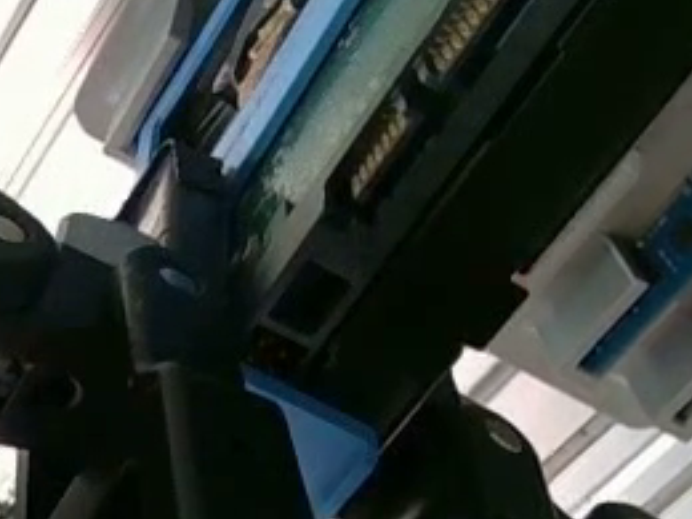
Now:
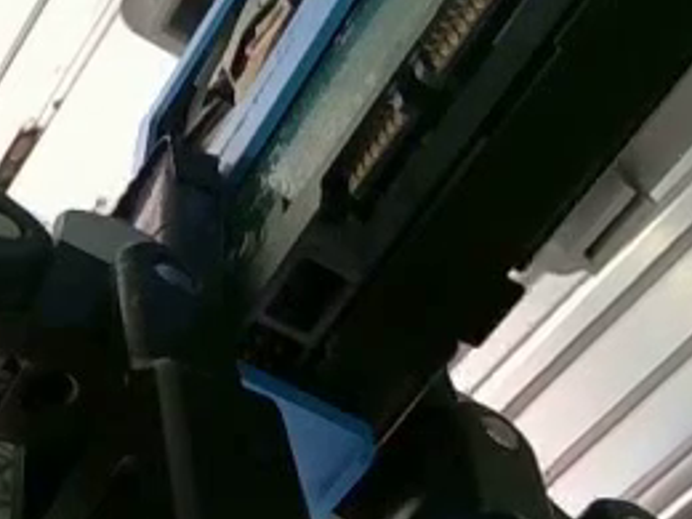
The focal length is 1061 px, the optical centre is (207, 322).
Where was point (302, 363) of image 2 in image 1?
moved
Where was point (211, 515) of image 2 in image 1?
on the gripper
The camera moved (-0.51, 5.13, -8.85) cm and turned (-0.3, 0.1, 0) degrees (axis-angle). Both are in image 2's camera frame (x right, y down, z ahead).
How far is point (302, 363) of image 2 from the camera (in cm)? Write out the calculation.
Match in image 1: it moved, so can't triangulate
Depth: about 12.5 cm
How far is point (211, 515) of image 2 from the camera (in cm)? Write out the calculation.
Match in image 1: it moves with the camera, so can't triangulate
Depth: about 8.1 cm
